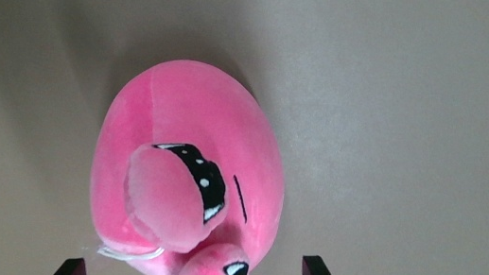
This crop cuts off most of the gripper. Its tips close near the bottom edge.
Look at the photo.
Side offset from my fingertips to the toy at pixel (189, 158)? 0.4 centimeters left
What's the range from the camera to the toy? 19.4 centimeters
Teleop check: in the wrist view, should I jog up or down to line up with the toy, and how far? 4.1 centimeters up
